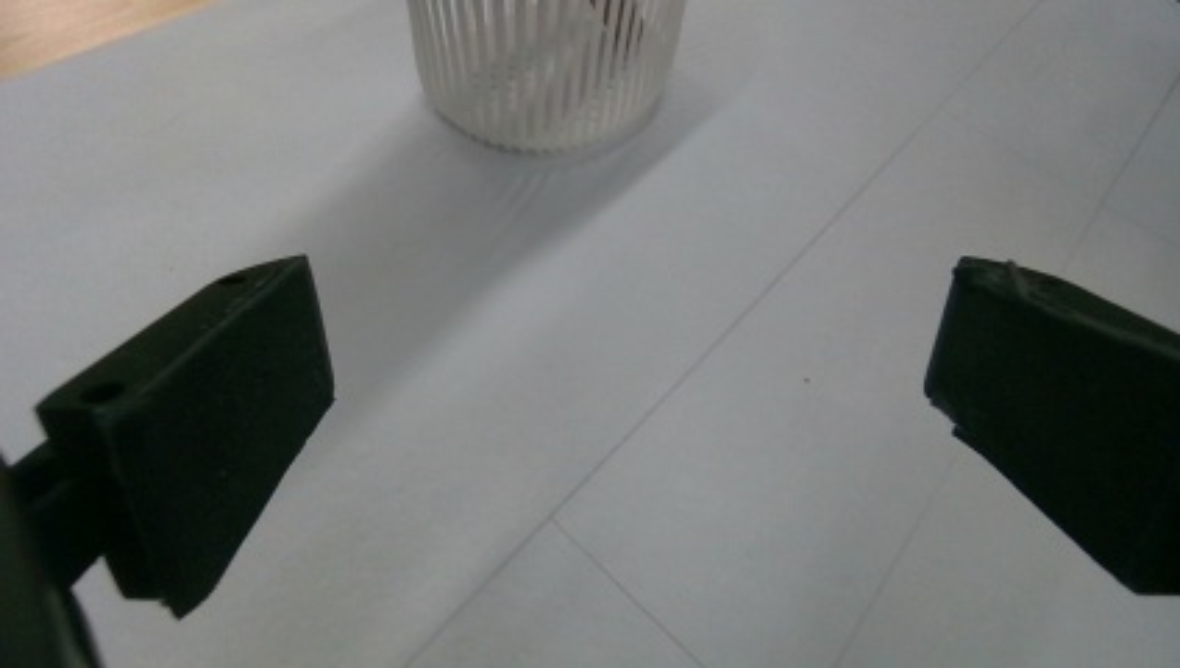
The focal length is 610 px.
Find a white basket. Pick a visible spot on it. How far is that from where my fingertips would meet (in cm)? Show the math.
Where the fingertips would meet: at (616, 308), depth ≈ 10.8 cm
White basket: at (546, 70), depth ≈ 23.8 cm
Forward = object depth − fingertip depth = 23.8 − 10.8 = 13.0 cm
Right of the fingertips ≈ -2.2 cm
Down from the fingertips ≈ -9.9 cm
Straight-line distance = √(forward² + right² + down²) = √(13.0² + (-2.2)² + (-9.9)²) = 16.5 cm
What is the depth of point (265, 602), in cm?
17.2
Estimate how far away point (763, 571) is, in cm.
19.2
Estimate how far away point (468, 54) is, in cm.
23.9
